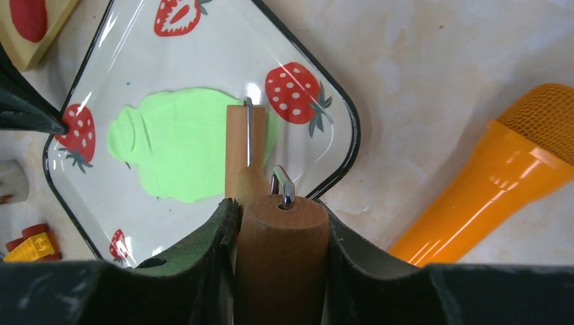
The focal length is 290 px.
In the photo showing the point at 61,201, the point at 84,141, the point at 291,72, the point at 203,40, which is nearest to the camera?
the point at 291,72

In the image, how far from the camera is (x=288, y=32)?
0.23m

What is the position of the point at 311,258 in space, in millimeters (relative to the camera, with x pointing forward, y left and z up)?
(92, -7, -30)

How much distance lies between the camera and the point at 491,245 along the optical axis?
0.20 meters

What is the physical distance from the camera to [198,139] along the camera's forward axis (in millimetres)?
278

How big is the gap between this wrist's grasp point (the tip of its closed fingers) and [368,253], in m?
0.07

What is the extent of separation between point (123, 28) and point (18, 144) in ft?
0.93

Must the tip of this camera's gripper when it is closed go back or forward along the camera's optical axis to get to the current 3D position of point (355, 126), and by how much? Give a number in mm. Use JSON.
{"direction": "forward", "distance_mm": 68}

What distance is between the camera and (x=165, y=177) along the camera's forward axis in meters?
0.30

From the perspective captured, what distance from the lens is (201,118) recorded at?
10.74 inches

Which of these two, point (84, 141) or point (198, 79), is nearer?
point (198, 79)

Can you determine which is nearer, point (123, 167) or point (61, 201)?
point (123, 167)

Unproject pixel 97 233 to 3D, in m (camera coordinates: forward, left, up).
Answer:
(0.377, 0.247, -0.090)

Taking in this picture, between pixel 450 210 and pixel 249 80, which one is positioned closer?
pixel 450 210

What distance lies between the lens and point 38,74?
0.37m

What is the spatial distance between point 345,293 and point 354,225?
0.17 meters

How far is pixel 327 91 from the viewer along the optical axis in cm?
22.3

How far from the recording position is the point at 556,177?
14.0 centimetres

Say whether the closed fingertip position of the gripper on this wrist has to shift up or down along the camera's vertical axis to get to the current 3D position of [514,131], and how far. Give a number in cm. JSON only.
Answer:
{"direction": "up", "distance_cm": 3.7}

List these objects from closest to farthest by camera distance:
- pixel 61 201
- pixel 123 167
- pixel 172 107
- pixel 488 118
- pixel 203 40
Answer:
pixel 488 118 < pixel 203 40 < pixel 172 107 < pixel 123 167 < pixel 61 201

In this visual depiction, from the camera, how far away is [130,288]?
0.04 metres

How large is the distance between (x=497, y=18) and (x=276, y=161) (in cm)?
17.7

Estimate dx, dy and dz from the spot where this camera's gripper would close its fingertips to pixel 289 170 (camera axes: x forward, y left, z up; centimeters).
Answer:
(9.7, -0.6, 1.5)

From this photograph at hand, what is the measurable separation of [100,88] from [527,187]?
0.39 metres

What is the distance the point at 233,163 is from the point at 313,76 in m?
0.09

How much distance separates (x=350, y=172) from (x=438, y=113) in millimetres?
74

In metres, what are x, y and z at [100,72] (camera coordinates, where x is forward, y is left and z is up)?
(0.323, 0.208, 0.102)
